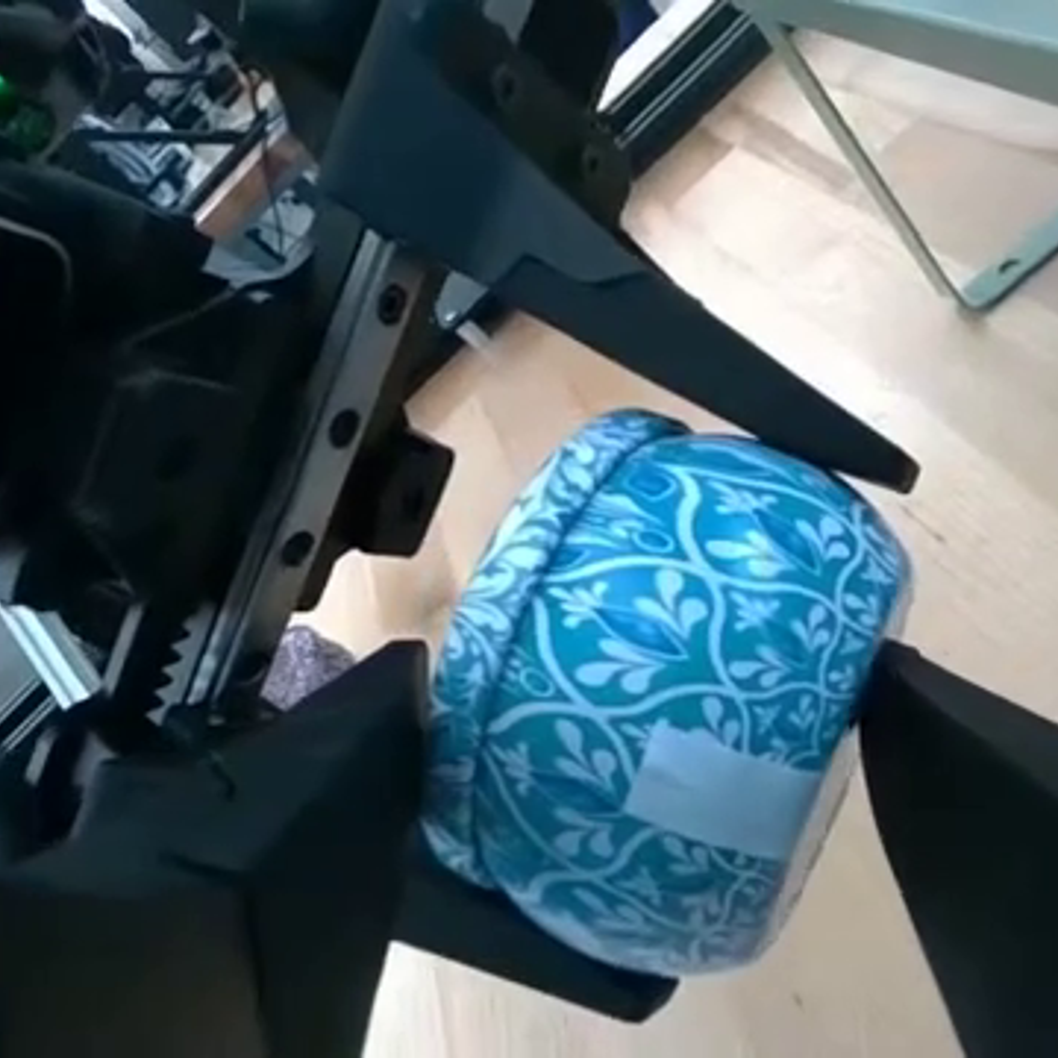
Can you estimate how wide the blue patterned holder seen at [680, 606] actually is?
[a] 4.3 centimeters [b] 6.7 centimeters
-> a
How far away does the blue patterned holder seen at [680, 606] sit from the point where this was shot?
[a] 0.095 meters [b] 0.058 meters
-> a
